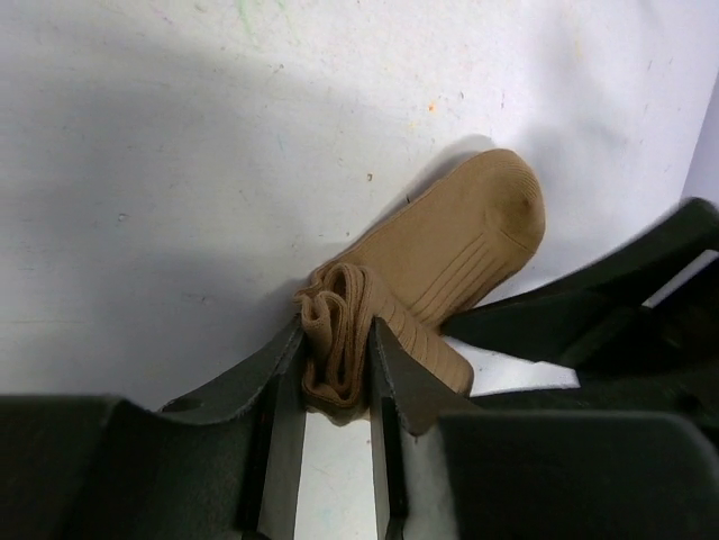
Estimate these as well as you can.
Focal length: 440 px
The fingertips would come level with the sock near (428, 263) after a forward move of 4.3 centimetres.
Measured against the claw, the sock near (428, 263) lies right.
